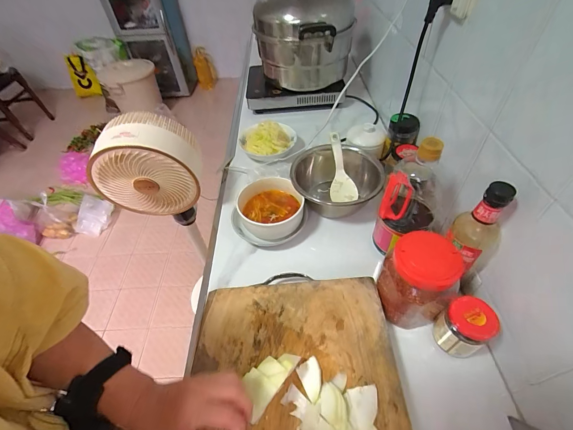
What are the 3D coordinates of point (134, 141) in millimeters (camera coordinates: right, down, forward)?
(-296, -144, 556)

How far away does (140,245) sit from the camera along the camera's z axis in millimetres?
1533

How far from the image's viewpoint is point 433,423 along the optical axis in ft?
1.377

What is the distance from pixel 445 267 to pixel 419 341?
0.166m

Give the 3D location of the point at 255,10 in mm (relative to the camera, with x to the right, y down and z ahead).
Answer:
(-88, -582, 811)

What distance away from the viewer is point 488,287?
490 millimetres

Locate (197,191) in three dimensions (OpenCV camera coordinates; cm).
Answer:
(-20.9, -5.5, 67.1)

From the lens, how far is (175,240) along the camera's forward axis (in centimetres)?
150.0

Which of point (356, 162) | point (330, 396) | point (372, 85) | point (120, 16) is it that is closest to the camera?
point (330, 396)

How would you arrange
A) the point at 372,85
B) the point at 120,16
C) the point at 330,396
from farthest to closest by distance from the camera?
the point at 120,16, the point at 372,85, the point at 330,396

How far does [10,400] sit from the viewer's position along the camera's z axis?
0.259 metres

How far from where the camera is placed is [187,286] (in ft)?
4.460

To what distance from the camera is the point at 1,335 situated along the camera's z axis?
0.254 metres

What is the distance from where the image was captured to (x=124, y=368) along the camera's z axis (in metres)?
0.336

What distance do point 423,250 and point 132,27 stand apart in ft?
8.470

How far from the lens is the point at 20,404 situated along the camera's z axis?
0.883 ft

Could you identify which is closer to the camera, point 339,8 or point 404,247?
point 404,247

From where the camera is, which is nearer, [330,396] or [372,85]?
[330,396]

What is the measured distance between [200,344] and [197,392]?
162 millimetres

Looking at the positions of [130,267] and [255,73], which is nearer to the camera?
[255,73]

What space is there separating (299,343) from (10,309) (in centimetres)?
36.2

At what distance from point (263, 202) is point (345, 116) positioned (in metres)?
0.529

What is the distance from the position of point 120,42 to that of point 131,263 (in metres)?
1.766
